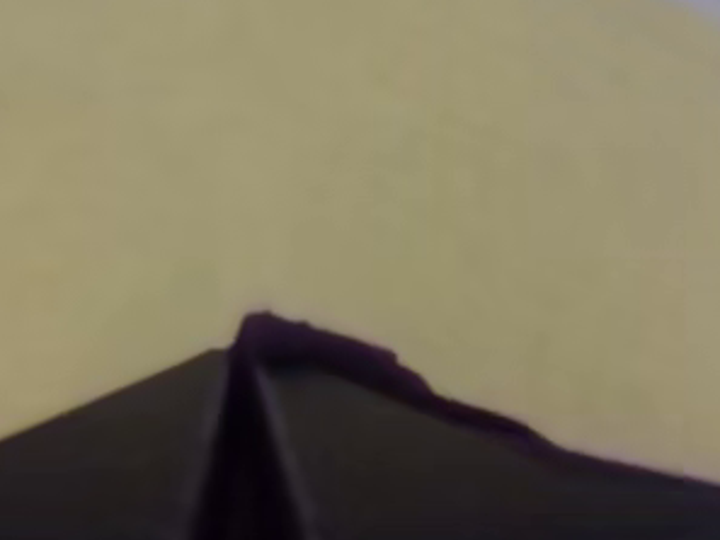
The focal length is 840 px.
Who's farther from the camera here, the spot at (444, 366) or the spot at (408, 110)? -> The spot at (408, 110).
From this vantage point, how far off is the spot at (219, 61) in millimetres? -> 280 millimetres.
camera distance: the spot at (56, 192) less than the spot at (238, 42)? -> Yes.
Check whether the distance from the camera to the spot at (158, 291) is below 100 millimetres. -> No.
